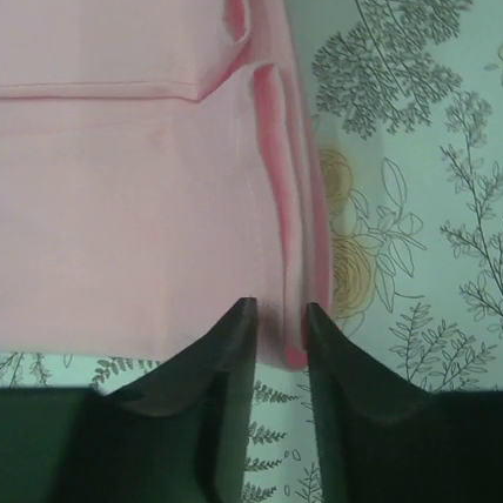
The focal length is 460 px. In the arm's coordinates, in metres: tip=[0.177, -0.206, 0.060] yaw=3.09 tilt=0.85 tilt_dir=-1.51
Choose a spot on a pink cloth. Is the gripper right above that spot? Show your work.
Pink cloth: pixel (86, 226)
Going straight down, the gripper lands at: (283, 304)
Offset right in the picture ≈ -0.097 m
Offset up in the picture ≈ 0.028 m
Picture right, in the arm's axes = (cos(yaw), sin(yaw)) = (cos(3.09), sin(3.09)) = (-0.999, 0.052)
Picture up, in the arm's axes = (-sin(yaw), cos(yaw)) = (-0.052, -0.999)
Move = offset right × picture right + offset up × picture up = -0.097 × (-0.999, 0.052) + 0.028 × (-0.052, -0.999) = (0.095, -0.033) m
Goal = tip + move = (0.177, -0.206) + (0.095, -0.033) = (0.272, -0.239) m
Length of the move = √(0.095² + (-0.033)²) = 0.101 m
Lined up (within 0.02 m)? 0.101 ≥ 0.02, so no
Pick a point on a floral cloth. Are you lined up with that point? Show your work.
Floral cloth: pixel (460, 88)
Going straight down, the gripper lands at: (283, 304)
Offset right in the picture ≈ 0.068 m
Offset up in the picture ≈ 0.085 m
Picture right, in the arm's axes = (cos(yaw), sin(yaw)) = (cos(3.09), sin(3.09)) = (-0.999, 0.052)
Picture up, in the arm's axes = (-sin(yaw), cos(yaw)) = (-0.052, -0.999)
Move = offset right × picture right + offset up × picture up = 0.068 × (-0.999, 0.052) + 0.085 × (-0.052, -0.999) = (-0.072, -0.081) m
Goal = tip + move = (0.177, -0.206) + (-0.072, -0.081) = (0.105, -0.287) m
Length of the move = √((-0.072)² + (-0.081)²) = 0.108 m
Lined up (within 0.02 m)? 0.108 ≥ 0.02, so no
